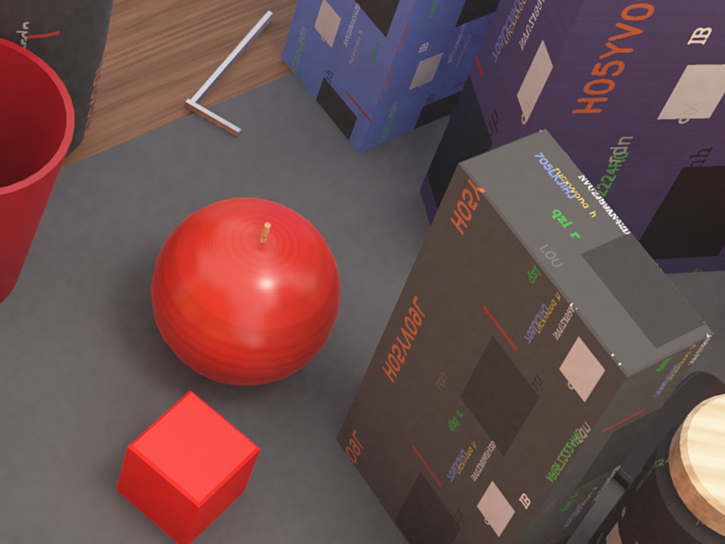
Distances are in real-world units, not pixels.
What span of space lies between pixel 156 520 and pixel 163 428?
40mm

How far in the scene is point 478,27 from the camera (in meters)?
0.83

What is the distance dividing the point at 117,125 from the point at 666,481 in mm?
318

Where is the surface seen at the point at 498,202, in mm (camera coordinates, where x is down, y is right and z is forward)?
(-23, 46, 606)

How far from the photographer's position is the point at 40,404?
0.74 meters

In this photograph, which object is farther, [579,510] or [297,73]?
[297,73]

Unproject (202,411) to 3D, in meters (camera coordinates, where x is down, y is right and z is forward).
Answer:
(0.054, -0.063, 0.709)

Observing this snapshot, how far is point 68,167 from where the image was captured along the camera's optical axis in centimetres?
81.0

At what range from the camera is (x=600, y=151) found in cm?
75.9

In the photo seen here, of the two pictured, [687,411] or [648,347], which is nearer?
[648,347]

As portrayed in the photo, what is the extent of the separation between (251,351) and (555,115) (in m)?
0.15

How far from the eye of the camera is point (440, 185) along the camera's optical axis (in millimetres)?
824

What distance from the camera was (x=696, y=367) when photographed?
82.9cm

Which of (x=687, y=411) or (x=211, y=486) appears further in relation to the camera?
(x=687, y=411)

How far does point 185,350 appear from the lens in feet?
2.39

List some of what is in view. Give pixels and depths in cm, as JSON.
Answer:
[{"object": "cube", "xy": [187, 469], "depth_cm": 69.2}, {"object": "box", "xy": [517, 357], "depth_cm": 62.5}]

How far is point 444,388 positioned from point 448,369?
10 millimetres

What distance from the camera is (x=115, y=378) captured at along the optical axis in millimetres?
751
